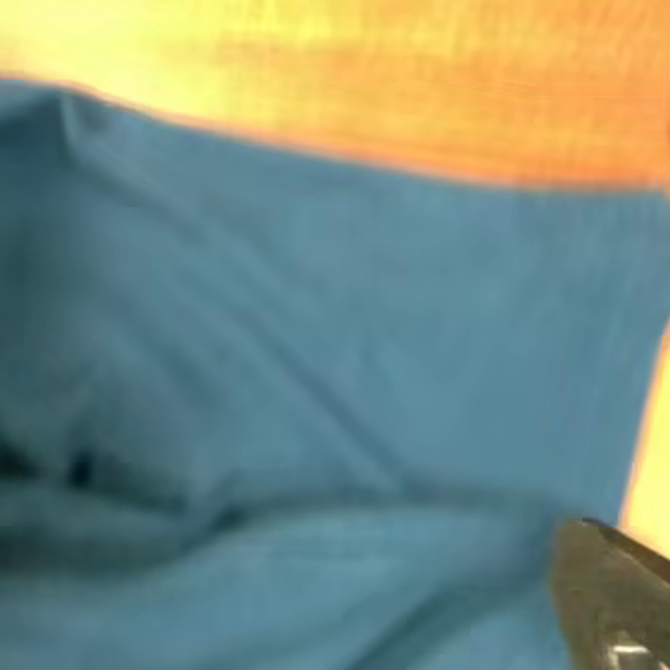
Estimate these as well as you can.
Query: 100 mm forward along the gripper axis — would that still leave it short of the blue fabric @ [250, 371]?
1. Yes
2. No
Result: 1
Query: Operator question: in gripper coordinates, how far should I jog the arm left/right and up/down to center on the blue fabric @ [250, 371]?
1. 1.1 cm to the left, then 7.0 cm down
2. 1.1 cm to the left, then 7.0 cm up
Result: 1
